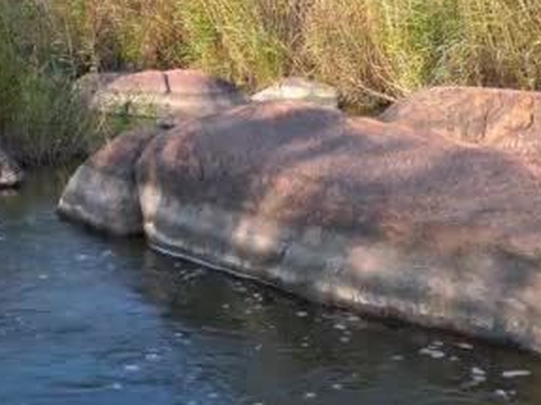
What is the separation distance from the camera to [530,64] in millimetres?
10796

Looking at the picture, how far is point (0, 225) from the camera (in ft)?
24.3

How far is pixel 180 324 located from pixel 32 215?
7.48ft

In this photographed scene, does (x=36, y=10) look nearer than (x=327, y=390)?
No

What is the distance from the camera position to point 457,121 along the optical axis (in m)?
7.48

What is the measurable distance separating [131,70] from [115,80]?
59.9 inches

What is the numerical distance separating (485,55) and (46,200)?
4554 millimetres

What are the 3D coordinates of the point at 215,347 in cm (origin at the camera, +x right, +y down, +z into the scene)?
(-23, 61, 536)

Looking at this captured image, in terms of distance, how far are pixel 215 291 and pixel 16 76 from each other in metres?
3.34

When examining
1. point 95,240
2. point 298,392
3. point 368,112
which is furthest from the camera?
point 368,112

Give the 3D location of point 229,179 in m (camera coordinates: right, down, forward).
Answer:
(-0.21, -0.11, 6.46)

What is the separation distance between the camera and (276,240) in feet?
20.1

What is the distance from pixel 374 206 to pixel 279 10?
6984 mm

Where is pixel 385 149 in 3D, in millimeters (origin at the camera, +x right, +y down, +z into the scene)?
(564, -260, 6200)

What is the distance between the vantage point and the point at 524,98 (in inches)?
292

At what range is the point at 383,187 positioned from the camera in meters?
5.83

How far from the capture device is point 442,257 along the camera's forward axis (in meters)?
5.44

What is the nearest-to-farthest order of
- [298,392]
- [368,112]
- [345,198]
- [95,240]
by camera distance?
1. [298,392]
2. [345,198]
3. [95,240]
4. [368,112]

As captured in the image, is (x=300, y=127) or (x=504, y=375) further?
(x=300, y=127)

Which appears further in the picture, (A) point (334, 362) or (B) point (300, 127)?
(B) point (300, 127)

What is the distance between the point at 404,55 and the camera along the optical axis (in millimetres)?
11142

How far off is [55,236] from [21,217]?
1.61 ft

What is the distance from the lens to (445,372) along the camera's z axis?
497 centimetres
